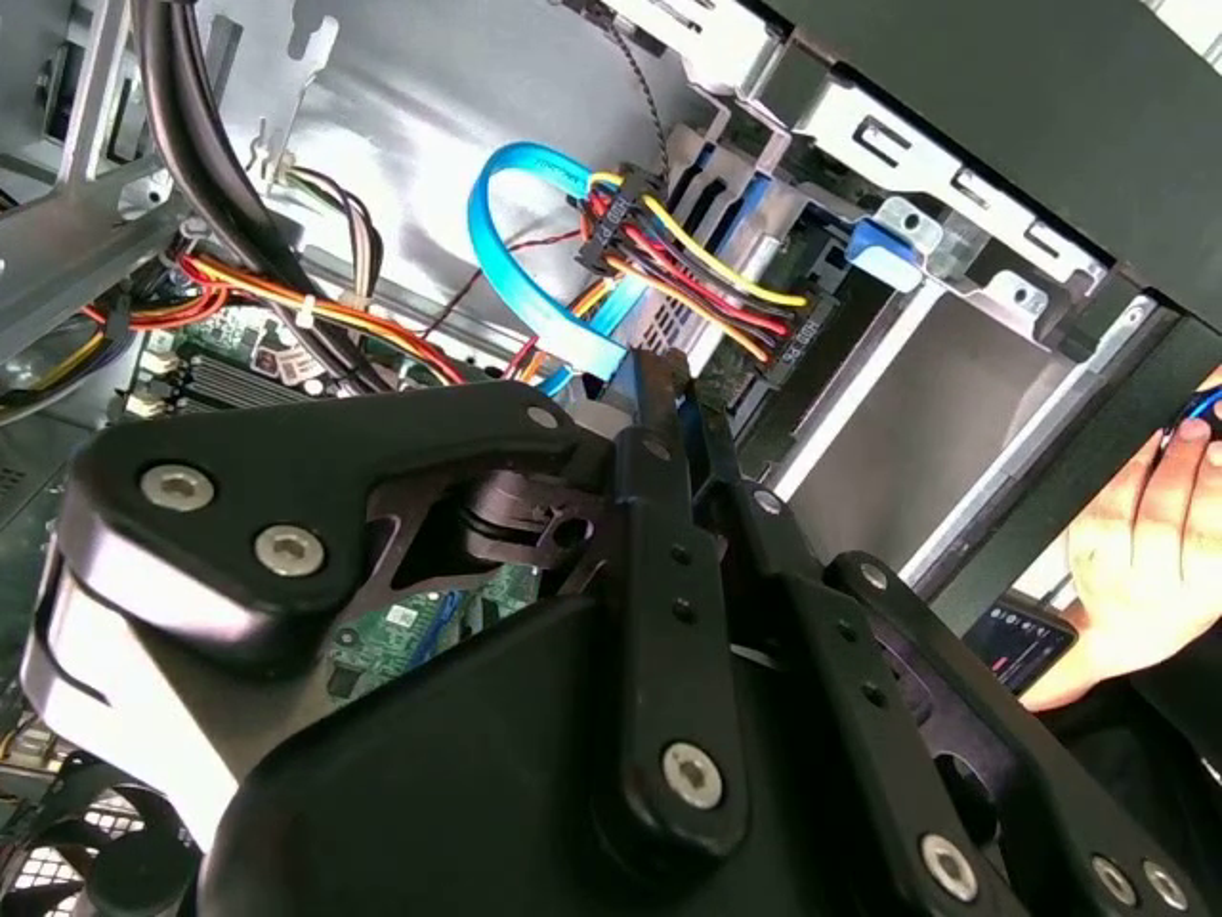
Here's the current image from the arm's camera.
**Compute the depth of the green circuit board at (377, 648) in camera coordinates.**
About 0.391 meters

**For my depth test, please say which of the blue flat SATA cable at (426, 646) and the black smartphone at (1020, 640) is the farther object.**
The black smartphone

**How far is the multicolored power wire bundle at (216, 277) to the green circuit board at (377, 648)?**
About 0.233 meters

